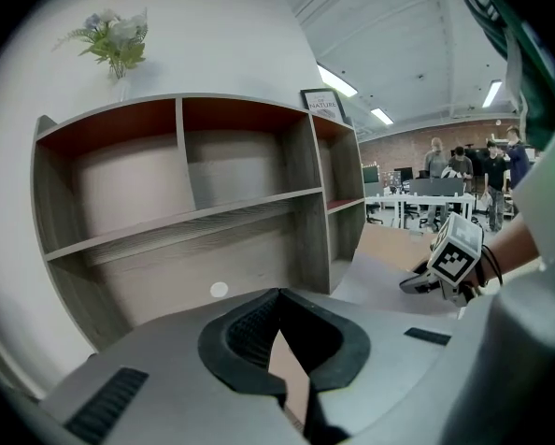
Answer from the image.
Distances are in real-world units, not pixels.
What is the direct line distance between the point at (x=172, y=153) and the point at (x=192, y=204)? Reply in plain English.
About 0.195 m, straight-line.
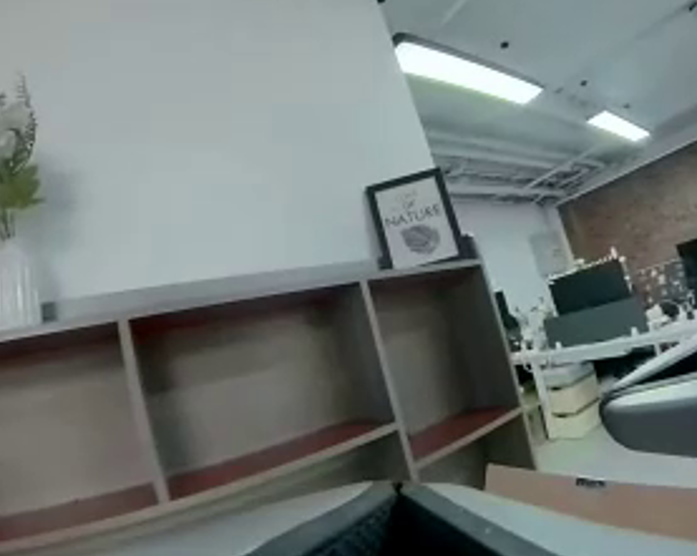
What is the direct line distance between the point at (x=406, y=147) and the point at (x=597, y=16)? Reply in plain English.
About 2.701 m, straight-line.
